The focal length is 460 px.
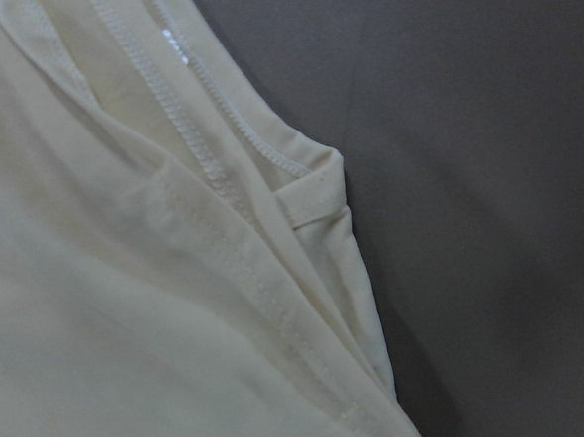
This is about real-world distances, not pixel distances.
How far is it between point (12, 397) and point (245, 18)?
194 millimetres

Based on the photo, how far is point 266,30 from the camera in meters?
0.194

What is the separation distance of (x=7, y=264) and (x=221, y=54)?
134mm

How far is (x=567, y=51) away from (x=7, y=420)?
0.276 meters

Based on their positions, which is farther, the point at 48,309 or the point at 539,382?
the point at 48,309

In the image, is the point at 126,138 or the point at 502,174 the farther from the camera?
the point at 126,138

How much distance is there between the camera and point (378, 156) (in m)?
0.184

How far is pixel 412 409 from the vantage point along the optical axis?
17.7 centimetres

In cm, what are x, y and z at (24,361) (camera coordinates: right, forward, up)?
(-11.9, 20.3, -6.3)

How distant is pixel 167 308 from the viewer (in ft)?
0.625

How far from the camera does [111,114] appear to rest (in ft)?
0.666

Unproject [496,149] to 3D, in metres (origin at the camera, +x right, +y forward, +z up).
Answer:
(0.079, 0.176, 0.027)

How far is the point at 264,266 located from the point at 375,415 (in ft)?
0.234

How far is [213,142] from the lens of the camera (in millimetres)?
195

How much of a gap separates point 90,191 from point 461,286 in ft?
0.524

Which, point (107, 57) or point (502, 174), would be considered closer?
point (502, 174)

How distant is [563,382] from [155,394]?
0.161m

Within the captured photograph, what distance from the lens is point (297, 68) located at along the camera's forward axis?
19.1 centimetres

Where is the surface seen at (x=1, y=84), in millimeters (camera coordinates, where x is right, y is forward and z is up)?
(-135, 213, 62)

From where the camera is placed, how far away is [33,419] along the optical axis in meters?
0.199

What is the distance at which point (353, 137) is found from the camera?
186 mm
